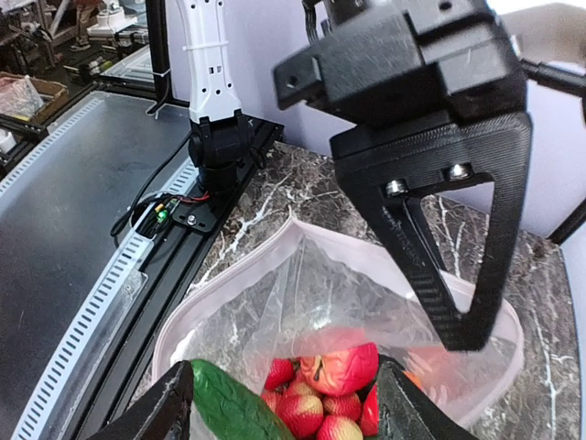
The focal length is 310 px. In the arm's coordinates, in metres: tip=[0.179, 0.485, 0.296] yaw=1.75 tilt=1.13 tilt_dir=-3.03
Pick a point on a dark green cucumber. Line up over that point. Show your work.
Dark green cucumber: pixel (233, 412)
Where the gripper would land: (264, 405)
Offset right in the picture ≈ -0.019 m
Offset up in the picture ≈ -0.007 m
Picture right, in the arm's axes = (cos(yaw), sin(yaw)) = (cos(1.75), sin(1.75)) = (-0.178, 0.984)
Picture up, in the arm's axes = (-sin(yaw), cos(yaw)) = (-0.984, -0.178)
Move = offset right × picture right + offset up × picture up = -0.019 × (-0.178, 0.984) + (-0.007) × (-0.984, -0.178) = (0.010, -0.017) m
Target = tip + move = (0.179, 0.485) + (0.010, -0.017) = (0.189, 0.468) m
Length of the move = √(0.010² + (-0.017)²) = 0.01972 m
Lined up before moving (within 0.02 m)? 0.01972 < 0.02, so yes
